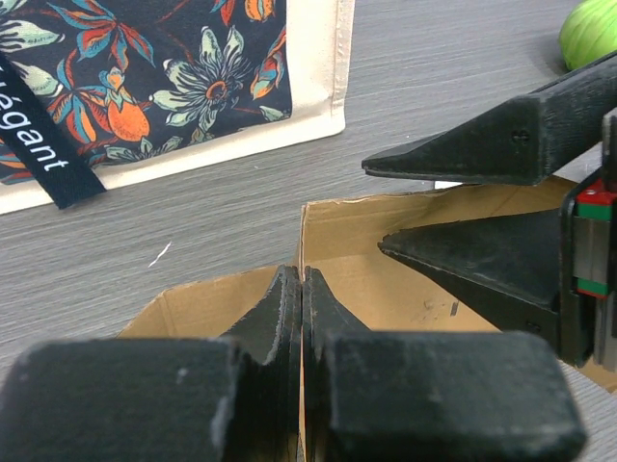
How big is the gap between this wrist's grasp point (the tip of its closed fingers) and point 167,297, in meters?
0.082

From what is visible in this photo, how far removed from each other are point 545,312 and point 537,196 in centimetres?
7.3

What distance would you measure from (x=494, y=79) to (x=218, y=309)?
0.414 m

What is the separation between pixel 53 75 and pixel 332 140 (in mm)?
225

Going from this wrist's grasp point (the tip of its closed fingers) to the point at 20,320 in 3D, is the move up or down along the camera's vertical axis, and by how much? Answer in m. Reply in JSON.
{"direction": "down", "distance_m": 0.042}

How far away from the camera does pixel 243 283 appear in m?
0.200

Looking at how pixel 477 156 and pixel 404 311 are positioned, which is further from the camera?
pixel 404 311

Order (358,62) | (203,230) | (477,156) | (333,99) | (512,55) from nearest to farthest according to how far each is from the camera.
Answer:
(477,156)
(203,230)
(333,99)
(358,62)
(512,55)

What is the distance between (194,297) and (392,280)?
0.105m

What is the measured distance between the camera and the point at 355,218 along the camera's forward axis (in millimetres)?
163

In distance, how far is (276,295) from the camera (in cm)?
11.2

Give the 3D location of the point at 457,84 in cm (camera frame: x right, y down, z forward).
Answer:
(16.7, -16.8, 42.5)

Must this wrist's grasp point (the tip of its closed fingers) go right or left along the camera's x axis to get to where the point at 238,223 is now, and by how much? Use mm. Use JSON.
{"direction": "left", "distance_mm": 55}

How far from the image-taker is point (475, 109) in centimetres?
40.6

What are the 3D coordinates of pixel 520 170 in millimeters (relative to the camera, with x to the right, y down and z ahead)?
(57, -17, 102)

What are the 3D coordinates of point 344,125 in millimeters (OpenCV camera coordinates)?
(34, -104, 366)

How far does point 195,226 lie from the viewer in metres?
0.306

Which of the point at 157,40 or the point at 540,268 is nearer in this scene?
the point at 540,268

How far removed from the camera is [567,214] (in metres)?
0.098

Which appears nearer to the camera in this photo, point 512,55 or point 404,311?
point 404,311

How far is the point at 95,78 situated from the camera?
0.782 ft

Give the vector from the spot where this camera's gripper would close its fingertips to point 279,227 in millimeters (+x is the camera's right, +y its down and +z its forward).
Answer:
(-22, -23, 162)

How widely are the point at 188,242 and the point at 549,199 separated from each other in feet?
0.795

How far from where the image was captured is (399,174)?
0.142 m

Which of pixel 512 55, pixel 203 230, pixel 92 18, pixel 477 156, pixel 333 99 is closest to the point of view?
pixel 477 156

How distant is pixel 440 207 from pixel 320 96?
0.204m

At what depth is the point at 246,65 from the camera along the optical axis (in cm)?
27.0
